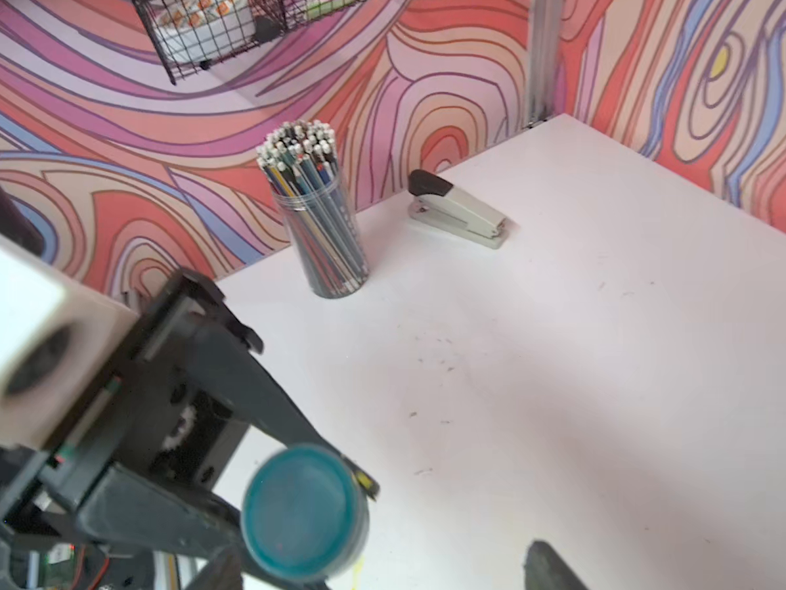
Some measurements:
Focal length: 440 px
Prompt: Relative to the grey stapler, does the teal lid belong to the foreground or the background of the shot?
[A] the foreground
[B] the background
Response: [A] the foreground

Prompt: If the image were flipped left-to-right, on which side of the grey stapler would the teal lid be, right or left?
[A] left
[B] right
Response: [B] right

Prompt: If a sheet were pulled sideways across the picture so it covered the teal lid before the grey stapler, which side would it come from, right or left?
[A] right
[B] left
Response: [B] left

